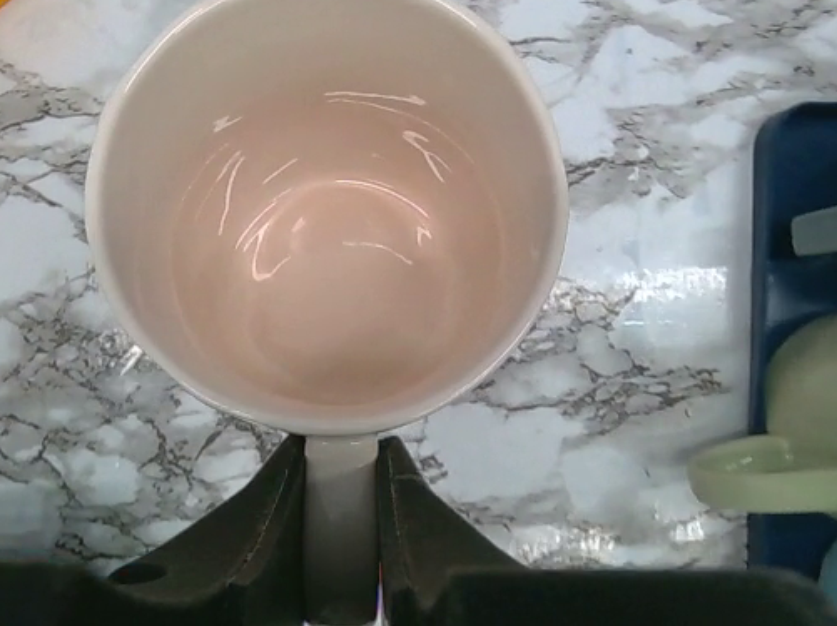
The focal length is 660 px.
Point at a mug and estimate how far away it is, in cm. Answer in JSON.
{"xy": [326, 177], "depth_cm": 15.9}
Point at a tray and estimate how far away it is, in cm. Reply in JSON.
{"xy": [812, 146], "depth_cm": 26.1}
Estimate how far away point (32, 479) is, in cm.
26.7
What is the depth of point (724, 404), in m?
0.271
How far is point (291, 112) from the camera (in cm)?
14.5
